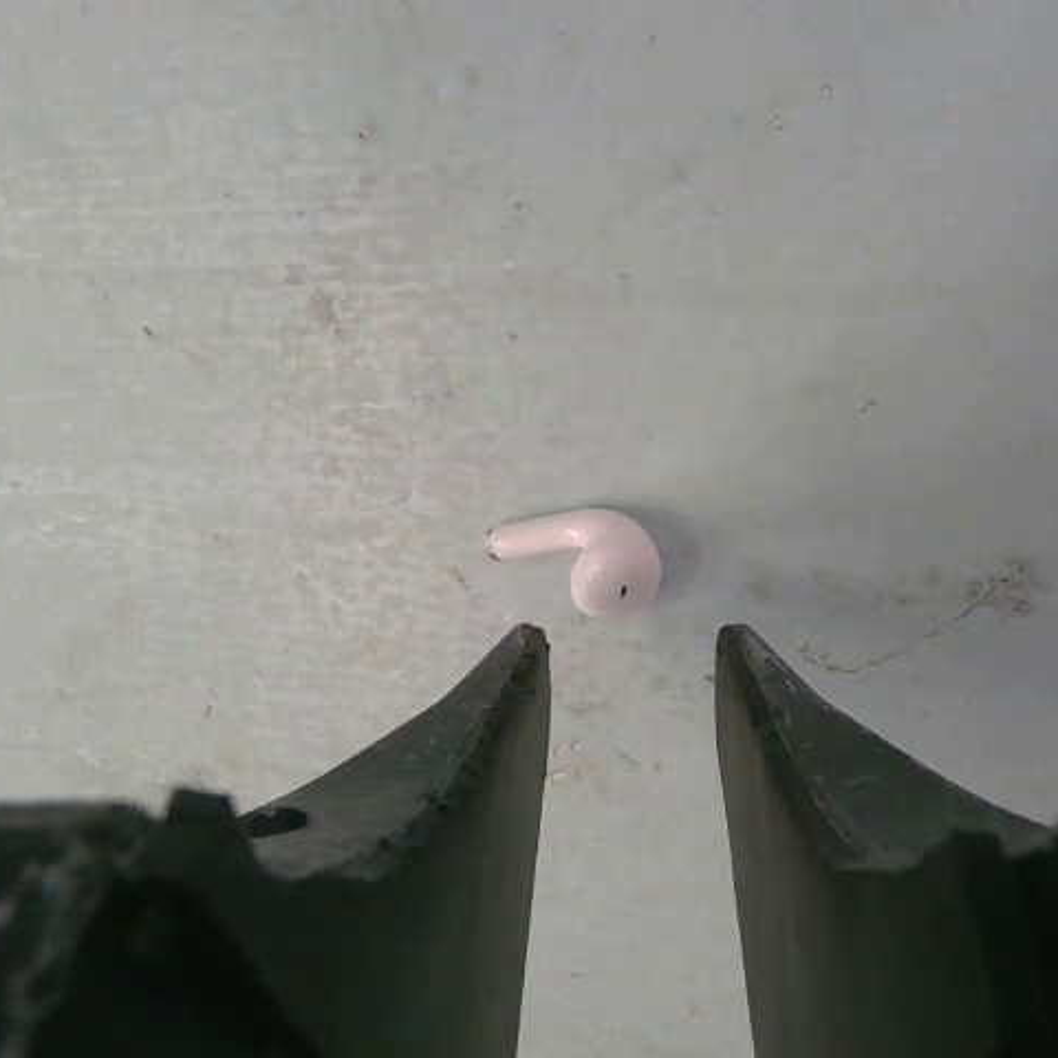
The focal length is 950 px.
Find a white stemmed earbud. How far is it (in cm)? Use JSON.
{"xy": [620, 563], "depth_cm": 16.1}
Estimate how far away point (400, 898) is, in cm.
6.0
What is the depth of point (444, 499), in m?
0.17
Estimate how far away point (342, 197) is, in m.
0.16
